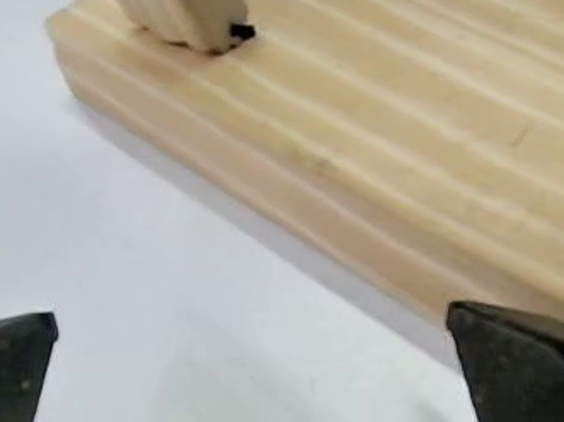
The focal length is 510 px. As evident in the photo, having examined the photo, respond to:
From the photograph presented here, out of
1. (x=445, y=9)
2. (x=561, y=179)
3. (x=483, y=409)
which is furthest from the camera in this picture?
(x=445, y=9)

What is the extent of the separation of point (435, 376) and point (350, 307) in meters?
0.027

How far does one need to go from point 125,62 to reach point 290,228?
7.8 centimetres

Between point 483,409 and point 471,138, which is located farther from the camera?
point 471,138

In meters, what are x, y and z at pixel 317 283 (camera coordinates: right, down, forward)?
(0.010, 0.020, 0.143)

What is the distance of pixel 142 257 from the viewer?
0.503 ft

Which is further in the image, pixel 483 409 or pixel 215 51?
pixel 215 51

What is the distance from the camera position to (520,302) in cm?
11.2

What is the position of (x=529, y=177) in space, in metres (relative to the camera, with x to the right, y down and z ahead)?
(0.055, -0.006, 0.126)

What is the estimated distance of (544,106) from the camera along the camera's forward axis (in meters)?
0.143

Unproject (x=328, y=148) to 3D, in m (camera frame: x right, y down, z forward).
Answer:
(0.011, -0.015, 0.136)

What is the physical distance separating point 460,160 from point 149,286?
0.287 ft

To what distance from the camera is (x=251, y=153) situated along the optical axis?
146 millimetres

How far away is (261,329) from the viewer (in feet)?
0.440

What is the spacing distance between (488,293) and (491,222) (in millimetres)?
15

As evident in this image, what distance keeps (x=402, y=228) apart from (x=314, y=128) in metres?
0.037

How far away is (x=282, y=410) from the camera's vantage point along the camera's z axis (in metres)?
0.118

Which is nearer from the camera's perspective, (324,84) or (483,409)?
(483,409)

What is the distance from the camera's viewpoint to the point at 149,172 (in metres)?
0.179

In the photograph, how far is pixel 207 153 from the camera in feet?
0.530

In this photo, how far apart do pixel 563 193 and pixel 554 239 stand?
0.014m

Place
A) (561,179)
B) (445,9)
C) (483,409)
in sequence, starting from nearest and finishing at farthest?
1. (483,409)
2. (561,179)
3. (445,9)

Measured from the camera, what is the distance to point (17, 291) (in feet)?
0.478
